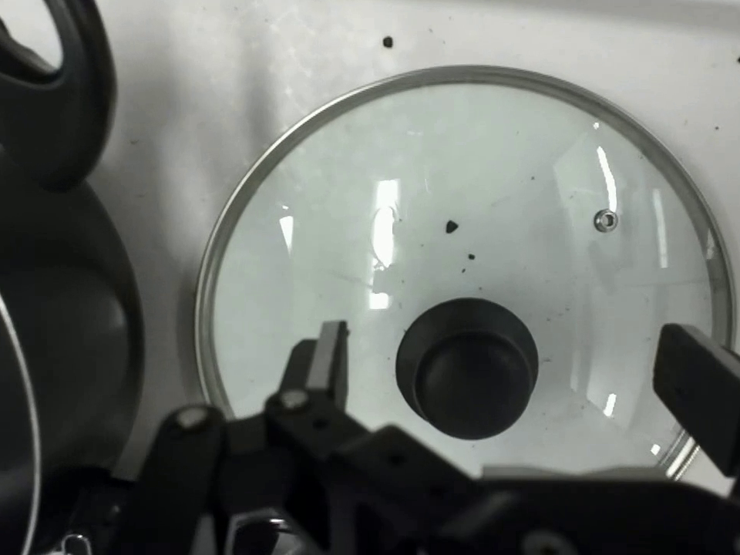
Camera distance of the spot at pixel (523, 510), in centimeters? About 8.0 centimeters.
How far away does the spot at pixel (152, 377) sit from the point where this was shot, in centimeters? 29.0 centimeters or so.
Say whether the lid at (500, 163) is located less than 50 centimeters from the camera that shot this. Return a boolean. True
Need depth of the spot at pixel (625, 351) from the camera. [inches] Somewhere near 10.2 inches.
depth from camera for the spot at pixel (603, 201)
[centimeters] I'd estimate 24.1 centimeters.
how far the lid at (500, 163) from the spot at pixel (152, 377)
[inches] Straight line: 7.9 inches.
